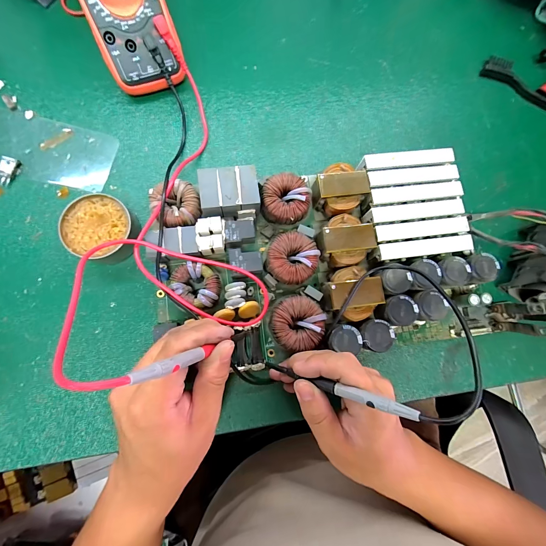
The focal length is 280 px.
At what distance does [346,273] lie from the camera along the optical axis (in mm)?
271

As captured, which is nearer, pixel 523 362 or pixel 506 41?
pixel 523 362

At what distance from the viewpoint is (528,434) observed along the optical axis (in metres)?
0.40

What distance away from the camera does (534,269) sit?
277 millimetres

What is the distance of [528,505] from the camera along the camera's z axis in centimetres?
25.1

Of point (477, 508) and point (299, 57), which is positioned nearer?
point (477, 508)

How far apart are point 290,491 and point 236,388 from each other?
13.3 cm

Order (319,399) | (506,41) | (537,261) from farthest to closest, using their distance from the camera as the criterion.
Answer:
1. (506,41)
2. (537,261)
3. (319,399)

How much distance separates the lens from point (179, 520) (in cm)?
42.9

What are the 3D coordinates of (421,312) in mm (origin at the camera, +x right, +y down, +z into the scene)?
(141, 37, 265)

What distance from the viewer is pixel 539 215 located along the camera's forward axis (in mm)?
267

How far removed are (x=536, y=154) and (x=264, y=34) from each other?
36.4cm

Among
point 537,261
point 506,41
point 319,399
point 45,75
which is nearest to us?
point 319,399

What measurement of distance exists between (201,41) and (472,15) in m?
0.36

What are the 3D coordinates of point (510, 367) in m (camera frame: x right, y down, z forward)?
(0.255, 0.102, 0.300)

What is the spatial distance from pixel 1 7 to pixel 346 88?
41.3 centimetres

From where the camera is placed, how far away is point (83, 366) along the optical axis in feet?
0.88

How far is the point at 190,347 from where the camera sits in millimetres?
182

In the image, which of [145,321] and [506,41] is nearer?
[145,321]

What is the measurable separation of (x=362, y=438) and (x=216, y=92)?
37.7cm

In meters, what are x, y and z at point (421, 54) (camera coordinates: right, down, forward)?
(0.189, -0.278, 0.354)

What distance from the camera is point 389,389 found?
0.715ft

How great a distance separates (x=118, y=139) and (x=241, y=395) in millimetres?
304
